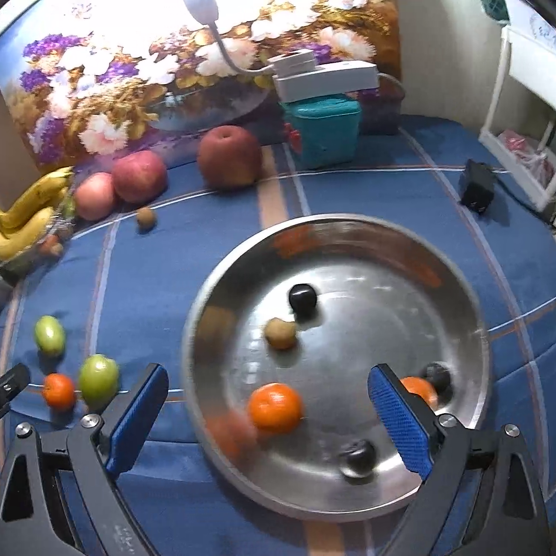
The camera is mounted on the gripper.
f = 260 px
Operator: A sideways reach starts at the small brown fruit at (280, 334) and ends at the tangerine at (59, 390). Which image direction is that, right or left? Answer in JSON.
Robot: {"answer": "left"}
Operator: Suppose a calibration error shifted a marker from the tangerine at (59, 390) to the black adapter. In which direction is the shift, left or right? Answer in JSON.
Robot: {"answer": "right"}
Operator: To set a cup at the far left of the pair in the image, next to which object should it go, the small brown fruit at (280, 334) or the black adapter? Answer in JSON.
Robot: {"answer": "the small brown fruit"}
